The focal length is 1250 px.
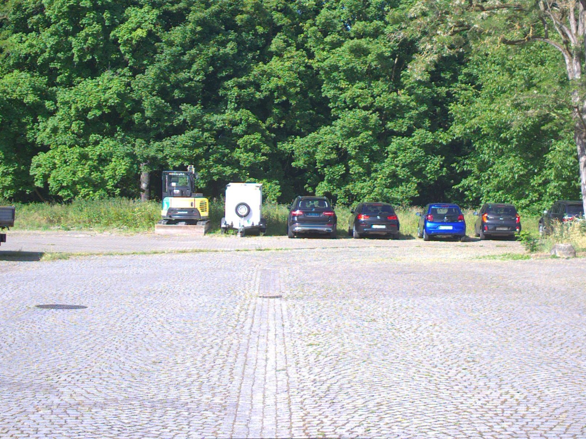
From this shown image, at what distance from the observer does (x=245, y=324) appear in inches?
637

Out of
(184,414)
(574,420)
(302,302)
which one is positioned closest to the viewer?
(574,420)

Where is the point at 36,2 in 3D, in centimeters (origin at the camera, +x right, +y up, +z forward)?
(-1291, 1087, 6304)

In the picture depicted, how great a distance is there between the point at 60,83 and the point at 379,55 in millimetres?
16881

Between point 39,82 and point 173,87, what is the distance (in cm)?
687

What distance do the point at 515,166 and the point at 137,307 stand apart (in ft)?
139

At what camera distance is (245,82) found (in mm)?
61104

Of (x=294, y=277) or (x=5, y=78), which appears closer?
(x=294, y=277)

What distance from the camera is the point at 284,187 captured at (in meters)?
61.2

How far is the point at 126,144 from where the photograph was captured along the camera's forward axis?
6025 centimetres

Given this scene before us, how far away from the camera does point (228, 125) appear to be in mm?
60147

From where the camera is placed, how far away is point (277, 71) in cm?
6098

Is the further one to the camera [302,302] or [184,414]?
[302,302]

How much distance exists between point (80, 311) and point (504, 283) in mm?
9218

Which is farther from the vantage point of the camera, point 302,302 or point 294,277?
point 294,277

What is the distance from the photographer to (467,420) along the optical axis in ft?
28.8

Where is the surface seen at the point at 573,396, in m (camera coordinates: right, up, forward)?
(2.15, -1.34, 9.63)

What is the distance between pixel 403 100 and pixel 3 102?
19124 mm

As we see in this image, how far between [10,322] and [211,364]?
183 inches

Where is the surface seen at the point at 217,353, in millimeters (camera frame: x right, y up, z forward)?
(-783, -1378, 13006)

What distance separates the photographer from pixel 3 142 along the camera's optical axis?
6041 centimetres

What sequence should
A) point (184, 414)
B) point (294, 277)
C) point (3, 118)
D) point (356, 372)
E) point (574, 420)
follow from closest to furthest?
point (574, 420) → point (184, 414) → point (356, 372) → point (294, 277) → point (3, 118)

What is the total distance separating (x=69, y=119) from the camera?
6037 cm
